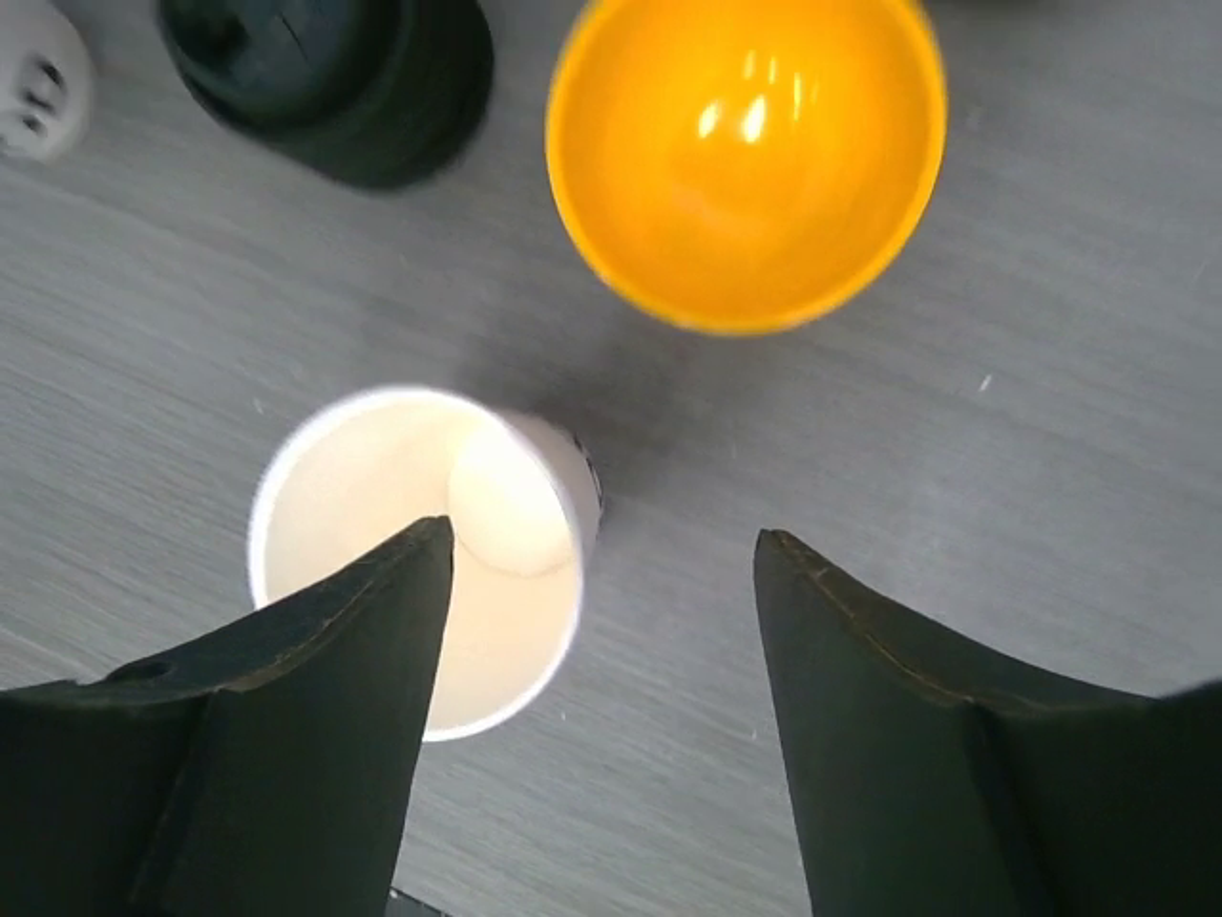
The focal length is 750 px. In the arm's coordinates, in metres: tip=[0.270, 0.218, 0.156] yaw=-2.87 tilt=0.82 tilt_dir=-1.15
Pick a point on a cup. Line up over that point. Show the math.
Cup: at (384, 459)
Going straight down, the gripper lands at: (664, 482)
Gap right in the image: about -0.071 m
Gap up in the image: about 0.014 m
Image right, in the arm's axes = (cos(yaw), sin(yaw)) = (cos(-2.87), sin(-2.87)) = (-0.963, -0.268)
Image up, in the arm's axes = (-sin(yaw), cos(yaw)) = (0.268, -0.963)
Move = gap right * image right + gap up * image up = -0.071 * (-0.963, -0.268) + 0.014 * (0.268, -0.963) = (0.072, 0.006) m
New position = tip + move = (0.270, 0.218) + (0.072, 0.006) = (0.342, 0.224) m
Distance to move = sqrt(0.072^2 + 0.006^2) = 0.072 m
Lined up to begin with (within 0.02 m)? 0.072 >= 0.02, so no
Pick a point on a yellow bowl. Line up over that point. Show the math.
Yellow bowl: at (745, 148)
Going straight down, the gripper lands at: (664, 482)
Gap right in the image: about 0.028 m
Gap up in the image: about 0.114 m
Image right, in the arm's axes = (cos(yaw), sin(yaw)) = (cos(-2.87), sin(-2.87)) = (-0.963, -0.268)
Image up, in the arm's axes = (-sin(yaw), cos(yaw)) = (0.268, -0.963)
Move = gap right * image right + gap up * image up = 0.028 * (-0.963, -0.268) + 0.114 * (0.268, -0.963) = (0.004, -0.117) m
New position = tip + move = (0.270, 0.218) + (0.004, -0.117) = (0.274, 0.101) m
Distance to move = sqrt(0.004^2 + (-0.117)^2) = 0.117 m
Lined up to begin with (within 0.02 m)? 0.117 >= 0.02, so no
